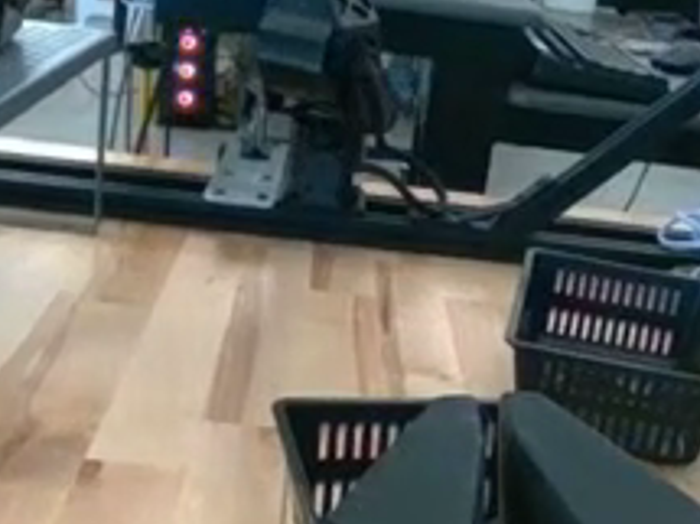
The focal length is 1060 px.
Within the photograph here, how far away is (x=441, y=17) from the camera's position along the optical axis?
106.4 cm

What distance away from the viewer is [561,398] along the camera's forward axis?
0.499m

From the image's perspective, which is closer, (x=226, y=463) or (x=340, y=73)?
(x=226, y=463)

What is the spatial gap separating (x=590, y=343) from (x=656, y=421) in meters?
0.114

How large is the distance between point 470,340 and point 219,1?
0.581 meters

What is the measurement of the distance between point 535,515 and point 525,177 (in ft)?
3.442

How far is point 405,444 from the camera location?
92mm

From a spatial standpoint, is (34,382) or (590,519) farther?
(34,382)

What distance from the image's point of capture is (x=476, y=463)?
88 millimetres

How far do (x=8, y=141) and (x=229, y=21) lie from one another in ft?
1.049

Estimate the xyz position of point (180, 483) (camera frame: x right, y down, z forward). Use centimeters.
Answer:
(-6.9, 9.1, 43.9)

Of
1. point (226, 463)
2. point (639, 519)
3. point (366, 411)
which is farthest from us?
point (226, 463)

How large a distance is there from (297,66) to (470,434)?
0.630 meters

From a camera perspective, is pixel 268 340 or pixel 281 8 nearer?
pixel 268 340

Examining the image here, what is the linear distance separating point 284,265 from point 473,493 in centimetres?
62.0

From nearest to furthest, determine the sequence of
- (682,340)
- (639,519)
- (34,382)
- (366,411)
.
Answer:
1. (639,519)
2. (366,411)
3. (34,382)
4. (682,340)

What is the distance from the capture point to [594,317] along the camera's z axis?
604 millimetres

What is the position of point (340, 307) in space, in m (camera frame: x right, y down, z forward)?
(-0.005, 0.027, 0.643)

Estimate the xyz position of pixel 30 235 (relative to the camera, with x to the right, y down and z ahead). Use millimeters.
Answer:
(-207, -17, 698)

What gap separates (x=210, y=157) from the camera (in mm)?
835

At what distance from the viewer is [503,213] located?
75.2 cm

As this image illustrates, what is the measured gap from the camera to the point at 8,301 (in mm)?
598

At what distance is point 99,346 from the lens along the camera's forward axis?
55.6cm
